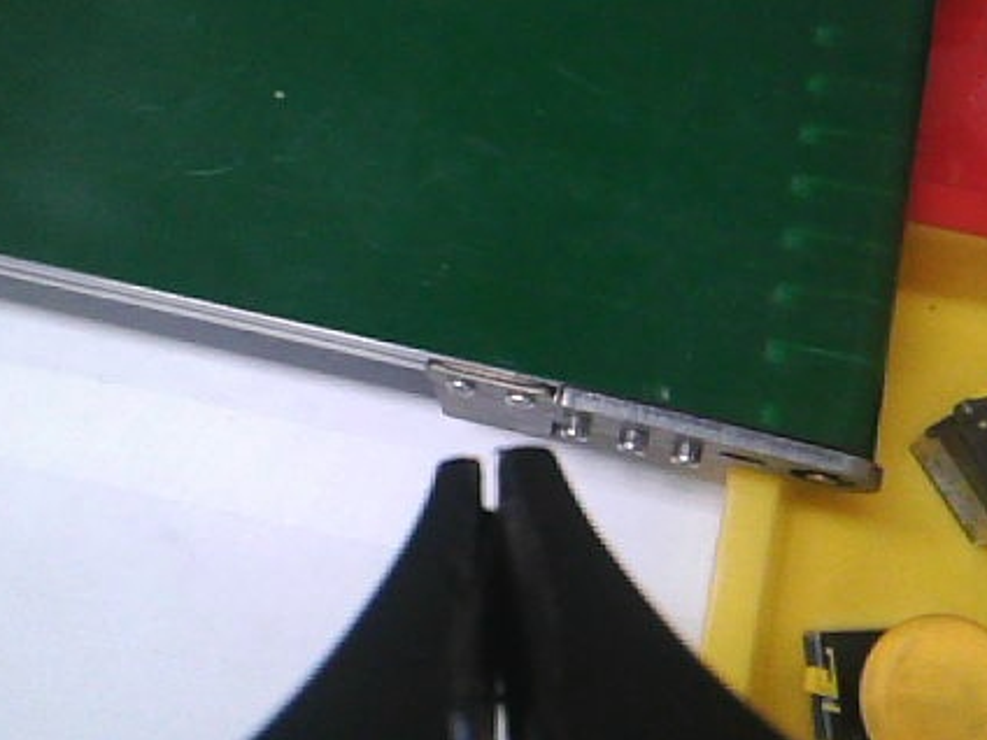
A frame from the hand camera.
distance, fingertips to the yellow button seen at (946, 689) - 0.182 m
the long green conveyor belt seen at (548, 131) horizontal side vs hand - Right
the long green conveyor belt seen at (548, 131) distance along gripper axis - 0.196 m
